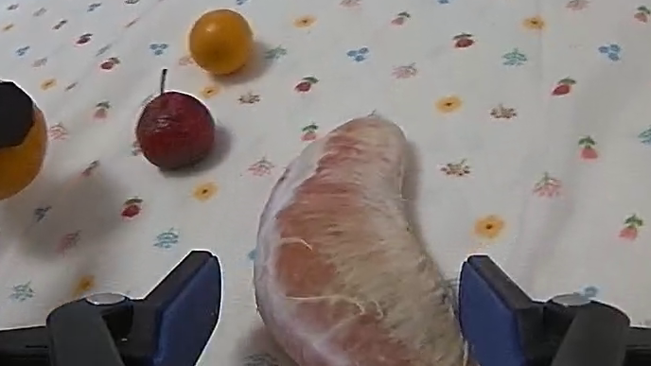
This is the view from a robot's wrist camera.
distance from camera to the peeled pomelo segment at (350, 292) (cm) = 13
the red fruit at (176, 130) depth from viewpoint (cm) = 22
